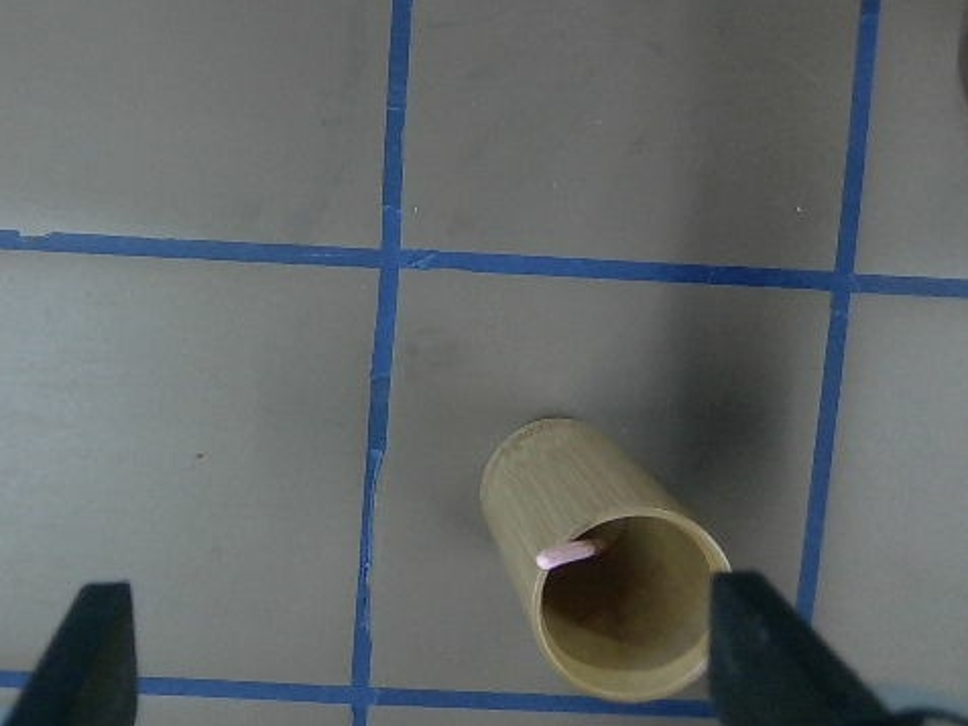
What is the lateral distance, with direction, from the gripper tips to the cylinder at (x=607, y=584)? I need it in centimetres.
11.6 cm to the right.
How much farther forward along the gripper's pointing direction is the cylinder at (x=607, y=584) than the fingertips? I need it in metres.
0.295 m.
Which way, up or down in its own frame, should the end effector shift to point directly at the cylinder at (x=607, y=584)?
Down.
